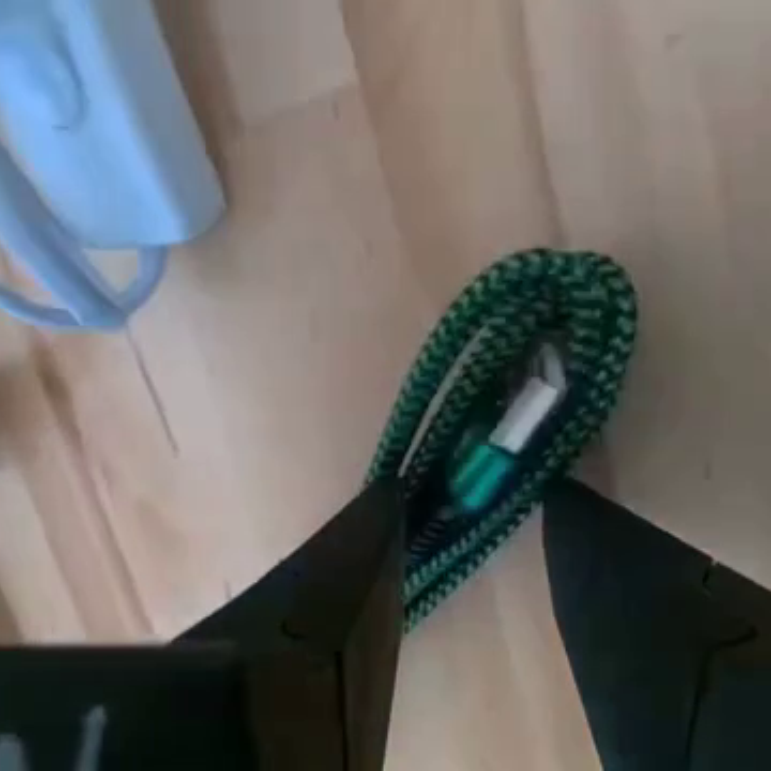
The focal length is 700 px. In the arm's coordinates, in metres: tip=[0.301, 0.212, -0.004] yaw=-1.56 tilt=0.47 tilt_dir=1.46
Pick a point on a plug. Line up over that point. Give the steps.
Plug: at (530, 414)
Going straight down, the gripper lands at: (480, 512)
Offset right in the image ≈ 0.009 m
Offset up in the image ≈ 0.019 m
Image right, in the arm's axes = (cos(yaw), sin(yaw)) = (cos(-1.56), sin(-1.56)) = (0.011, -1.000)
Image up, in the arm's axes = (-sin(yaw), cos(yaw)) = (1.000, 0.011)
Move = offset right * image right + offset up * image up = 0.009 * (0.011, -1.000) + 0.019 * (1.000, 0.011) = (0.019, -0.009) m
New position = tip + move = (0.301, 0.212) + (0.019, -0.009) = (0.320, 0.203) m
Length of the move = sqrt(0.019^2 + (-0.009)^2) = 0.021 m
Lined up before the move (within 0.02 m)? 0.021 >= 0.02, so no
